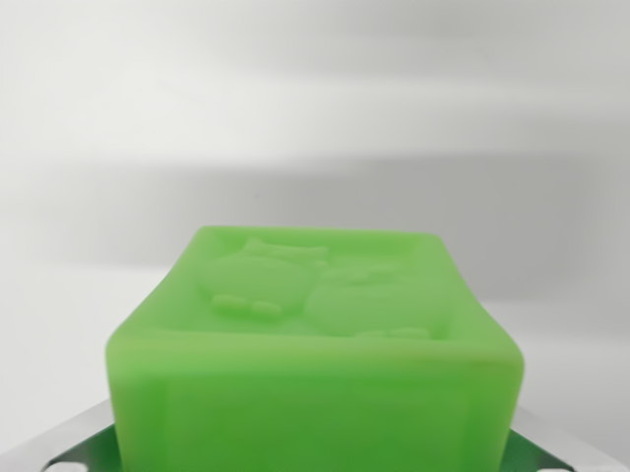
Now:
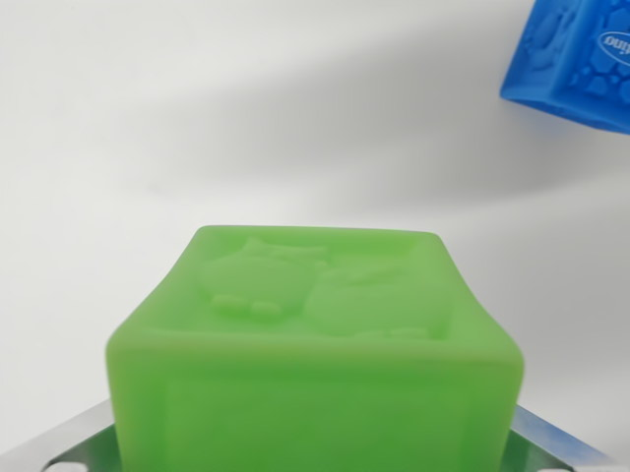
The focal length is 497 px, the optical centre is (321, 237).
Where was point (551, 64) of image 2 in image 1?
out of view
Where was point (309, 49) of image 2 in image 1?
out of view
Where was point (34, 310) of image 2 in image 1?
[240, 187]
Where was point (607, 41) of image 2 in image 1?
out of view
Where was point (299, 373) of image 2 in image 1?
moved
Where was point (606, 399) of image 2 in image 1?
out of view
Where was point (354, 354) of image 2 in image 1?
moved
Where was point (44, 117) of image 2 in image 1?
out of view
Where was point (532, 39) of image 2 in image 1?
out of view
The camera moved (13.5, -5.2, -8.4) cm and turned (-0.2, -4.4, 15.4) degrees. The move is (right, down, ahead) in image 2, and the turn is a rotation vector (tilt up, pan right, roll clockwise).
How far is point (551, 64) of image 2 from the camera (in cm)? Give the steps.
Match in image 1: out of view, so can't triangulate
Depth by eye ~ 19.5 cm
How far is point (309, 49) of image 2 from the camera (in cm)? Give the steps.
Match in image 1: out of view, so can't triangulate
Depth by eye ~ 23.2 cm
